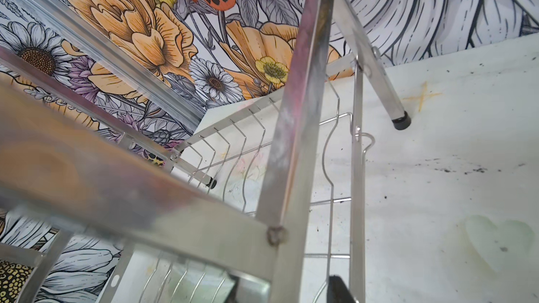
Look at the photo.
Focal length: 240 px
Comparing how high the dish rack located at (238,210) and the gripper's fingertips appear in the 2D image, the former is higher.
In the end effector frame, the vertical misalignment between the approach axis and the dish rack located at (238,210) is 0.051 m up.
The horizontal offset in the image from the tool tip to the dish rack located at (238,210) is 0.011 m to the left.
